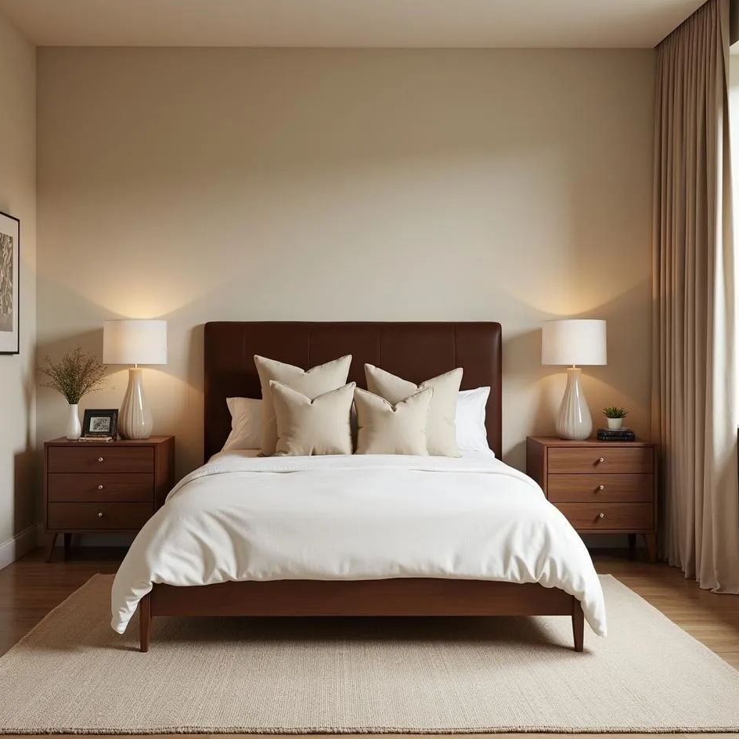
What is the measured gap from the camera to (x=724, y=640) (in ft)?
11.2

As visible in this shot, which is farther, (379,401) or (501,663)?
(379,401)

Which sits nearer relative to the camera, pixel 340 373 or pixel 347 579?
pixel 347 579

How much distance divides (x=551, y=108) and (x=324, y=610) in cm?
338

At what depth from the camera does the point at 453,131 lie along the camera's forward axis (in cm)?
507

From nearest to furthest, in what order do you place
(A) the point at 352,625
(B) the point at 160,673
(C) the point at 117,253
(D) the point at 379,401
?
(B) the point at 160,673 → (A) the point at 352,625 → (D) the point at 379,401 → (C) the point at 117,253

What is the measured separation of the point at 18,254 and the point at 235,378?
55.3 inches

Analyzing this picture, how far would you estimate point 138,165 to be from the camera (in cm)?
502

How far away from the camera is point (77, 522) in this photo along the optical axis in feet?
15.1

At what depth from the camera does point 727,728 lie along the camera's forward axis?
260 cm

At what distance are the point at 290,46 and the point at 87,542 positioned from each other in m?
3.21

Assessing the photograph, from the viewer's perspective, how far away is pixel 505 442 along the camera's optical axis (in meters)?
5.08

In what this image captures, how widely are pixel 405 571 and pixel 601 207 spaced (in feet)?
9.54

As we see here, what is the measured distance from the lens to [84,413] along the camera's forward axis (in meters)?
4.97

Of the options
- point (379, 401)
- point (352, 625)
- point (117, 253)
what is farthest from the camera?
point (117, 253)

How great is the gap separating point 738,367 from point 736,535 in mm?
853

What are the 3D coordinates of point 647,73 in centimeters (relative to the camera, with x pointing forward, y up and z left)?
(508, 179, -168)

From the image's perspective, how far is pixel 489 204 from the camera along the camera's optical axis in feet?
16.6

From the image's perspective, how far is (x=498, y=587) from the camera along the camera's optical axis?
10.5 ft

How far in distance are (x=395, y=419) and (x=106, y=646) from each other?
5.50 feet

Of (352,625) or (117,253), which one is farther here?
(117,253)

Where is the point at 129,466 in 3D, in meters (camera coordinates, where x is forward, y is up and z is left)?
(4.60, -0.53, 1.32)

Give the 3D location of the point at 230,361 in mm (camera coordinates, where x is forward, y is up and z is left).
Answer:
(4938, 49, 819)
